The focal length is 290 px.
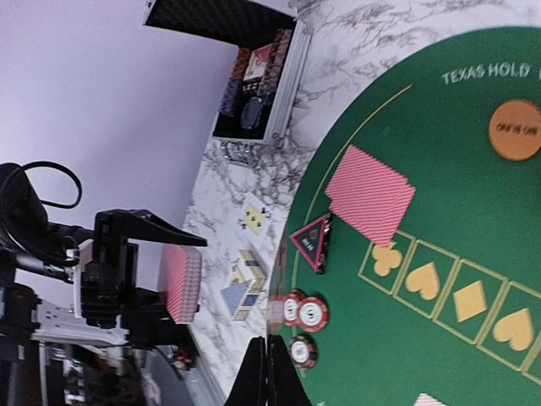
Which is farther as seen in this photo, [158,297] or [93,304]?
[158,297]

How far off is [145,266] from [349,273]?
0.647m

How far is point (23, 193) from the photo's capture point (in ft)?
0.578

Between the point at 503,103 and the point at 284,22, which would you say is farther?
the point at 284,22

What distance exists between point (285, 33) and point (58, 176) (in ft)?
1.872

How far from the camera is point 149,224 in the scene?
9.33 inches

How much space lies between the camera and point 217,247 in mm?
537

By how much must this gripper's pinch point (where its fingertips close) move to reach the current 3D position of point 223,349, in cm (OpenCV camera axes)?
(-7.1, 20.6, 36.5)

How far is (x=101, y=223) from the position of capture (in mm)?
224

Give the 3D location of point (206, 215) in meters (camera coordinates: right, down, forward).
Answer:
(-0.120, 0.030, 0.604)

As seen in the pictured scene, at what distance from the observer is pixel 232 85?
0.524 meters

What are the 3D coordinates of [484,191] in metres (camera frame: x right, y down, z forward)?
(0.174, -0.007, 0.183)

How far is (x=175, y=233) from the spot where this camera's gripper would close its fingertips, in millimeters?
177

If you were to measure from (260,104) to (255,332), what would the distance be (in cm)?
36.1

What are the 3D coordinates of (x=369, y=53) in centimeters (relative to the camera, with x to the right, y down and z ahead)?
(12.9, -17.8, 30.6)

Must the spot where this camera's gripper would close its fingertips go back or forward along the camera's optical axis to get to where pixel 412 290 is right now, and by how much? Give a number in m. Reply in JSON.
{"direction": "forward", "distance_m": 0.129}

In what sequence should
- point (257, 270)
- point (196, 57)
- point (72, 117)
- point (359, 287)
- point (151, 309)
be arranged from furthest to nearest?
point (196, 57) → point (72, 117) → point (257, 270) → point (359, 287) → point (151, 309)

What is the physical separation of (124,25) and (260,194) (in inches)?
19.26

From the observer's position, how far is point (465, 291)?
0.183 m

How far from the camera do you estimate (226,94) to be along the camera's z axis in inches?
20.84

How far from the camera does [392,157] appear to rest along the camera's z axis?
0.864 ft

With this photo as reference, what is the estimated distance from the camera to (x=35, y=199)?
19.6cm

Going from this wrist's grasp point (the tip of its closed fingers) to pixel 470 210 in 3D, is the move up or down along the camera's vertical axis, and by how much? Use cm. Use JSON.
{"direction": "up", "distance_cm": 4.5}

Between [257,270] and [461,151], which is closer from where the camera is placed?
[461,151]

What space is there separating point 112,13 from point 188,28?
206 mm

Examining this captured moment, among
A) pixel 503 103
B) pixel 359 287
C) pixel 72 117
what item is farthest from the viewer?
pixel 72 117

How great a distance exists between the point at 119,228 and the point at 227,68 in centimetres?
56.3
